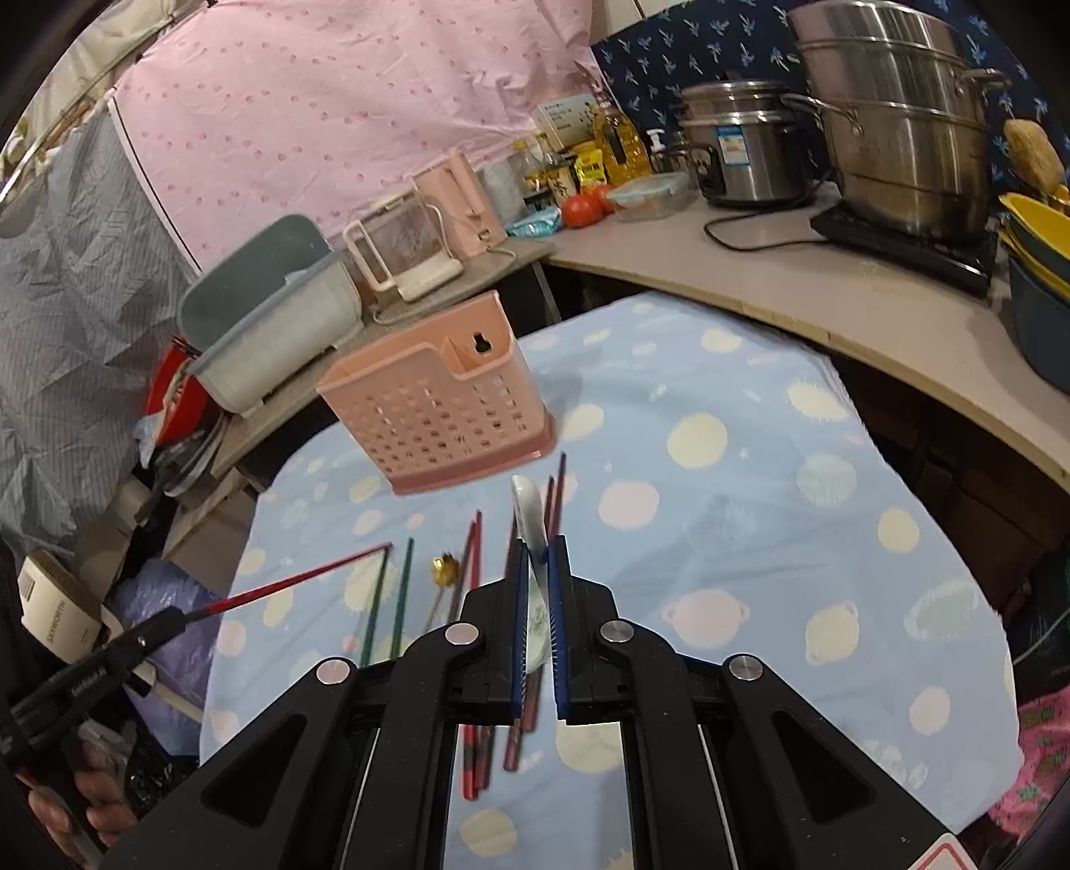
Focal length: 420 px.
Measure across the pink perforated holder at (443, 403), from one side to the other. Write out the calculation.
Actual size ~ 15.8 cm
Opposite edges: (402, 331), (469, 479)
Size in pixels = sqrt((469 - 402)**2 + (479 - 331)**2) = 162 px
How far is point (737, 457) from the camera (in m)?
0.295
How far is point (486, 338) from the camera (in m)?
0.371
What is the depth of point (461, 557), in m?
0.334
